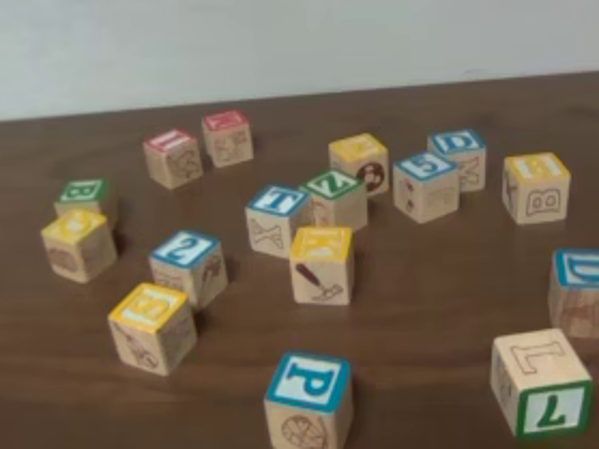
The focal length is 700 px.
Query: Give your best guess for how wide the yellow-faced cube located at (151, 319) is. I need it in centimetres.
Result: 4.6 centimetres.
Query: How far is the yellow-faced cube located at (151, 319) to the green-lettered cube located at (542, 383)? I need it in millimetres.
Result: 176 millimetres.
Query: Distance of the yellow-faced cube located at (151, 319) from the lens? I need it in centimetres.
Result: 33.5 centimetres.
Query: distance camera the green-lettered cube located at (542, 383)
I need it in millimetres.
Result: 272 millimetres.
